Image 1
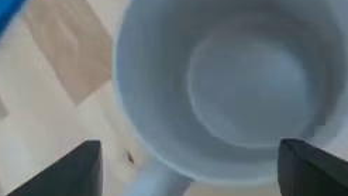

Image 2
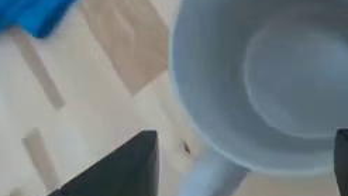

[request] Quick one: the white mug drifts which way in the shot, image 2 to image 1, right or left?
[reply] left
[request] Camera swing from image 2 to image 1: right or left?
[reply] right
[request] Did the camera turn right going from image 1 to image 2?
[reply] no
